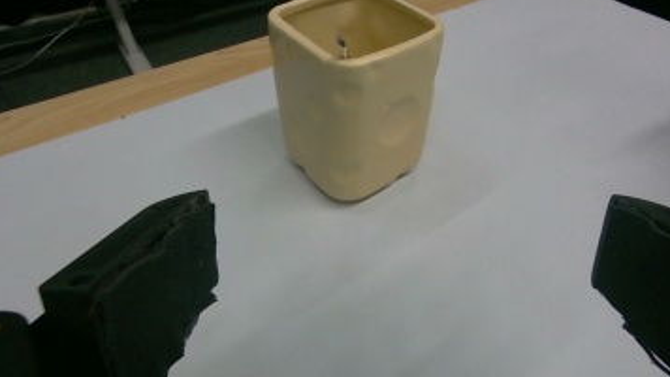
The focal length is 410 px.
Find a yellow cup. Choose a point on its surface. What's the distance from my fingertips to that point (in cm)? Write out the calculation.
Where the fingertips would meet: pixel (404, 219), depth: about 11.2 cm
Yellow cup: pixel (354, 40), depth: about 28.7 cm
Ahead = object depth - fingertip depth = 28.7 - 11.2 = 17.5 cm
Right of the fingertips: about -1.8 cm
Down from the fingertips: about -11.6 cm
Straight-line distance = sqrt(ahead^2 + right^2 + down^2) = sqrt(17.5^2 + (-1.8)^2 + (-11.6)^2) = 21.1 cm
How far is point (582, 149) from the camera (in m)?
0.333
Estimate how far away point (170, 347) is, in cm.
7.1
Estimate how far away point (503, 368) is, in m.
0.212
